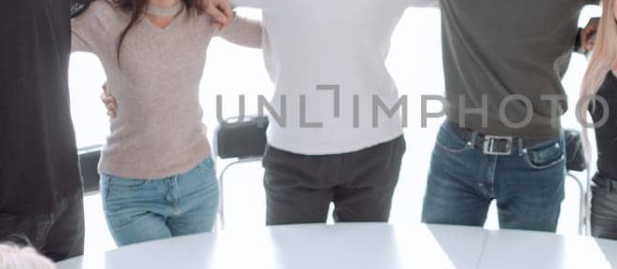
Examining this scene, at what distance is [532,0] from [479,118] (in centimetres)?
36

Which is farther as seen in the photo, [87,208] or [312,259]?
[87,208]

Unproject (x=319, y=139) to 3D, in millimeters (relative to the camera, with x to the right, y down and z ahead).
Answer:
(33, 15, 4130)

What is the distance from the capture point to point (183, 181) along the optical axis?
4.08 meters

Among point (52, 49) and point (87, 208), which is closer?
point (52, 49)

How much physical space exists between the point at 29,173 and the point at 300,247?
0.74 meters

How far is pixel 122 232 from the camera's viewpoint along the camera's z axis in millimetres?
4117

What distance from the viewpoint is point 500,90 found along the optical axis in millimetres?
4050

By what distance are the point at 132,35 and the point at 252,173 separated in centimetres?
235

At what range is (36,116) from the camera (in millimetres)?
3886

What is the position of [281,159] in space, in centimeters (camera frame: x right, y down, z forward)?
(-8, 7, 422)

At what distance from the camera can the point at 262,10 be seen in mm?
4206

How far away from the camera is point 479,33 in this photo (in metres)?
4.05

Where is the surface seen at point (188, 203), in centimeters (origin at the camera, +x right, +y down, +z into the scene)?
(-34, 19, 410)

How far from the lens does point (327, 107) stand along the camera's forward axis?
4.11 meters

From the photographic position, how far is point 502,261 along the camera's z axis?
370cm

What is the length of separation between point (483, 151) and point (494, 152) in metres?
0.03

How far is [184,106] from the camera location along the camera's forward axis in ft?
13.3

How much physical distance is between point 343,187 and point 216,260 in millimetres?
626

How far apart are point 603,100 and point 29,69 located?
60.9 inches
